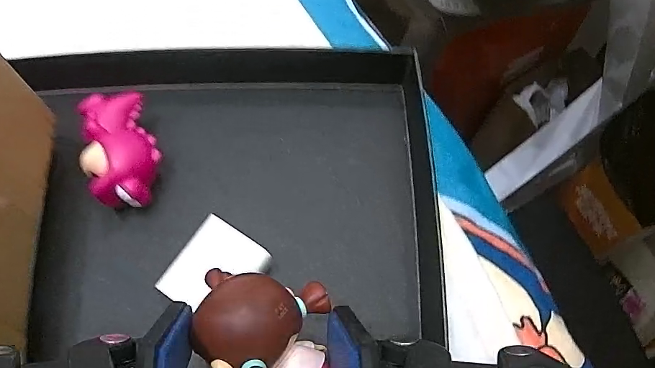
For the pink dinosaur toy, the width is 40 mm.
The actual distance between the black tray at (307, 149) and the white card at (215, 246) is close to 80 mm.
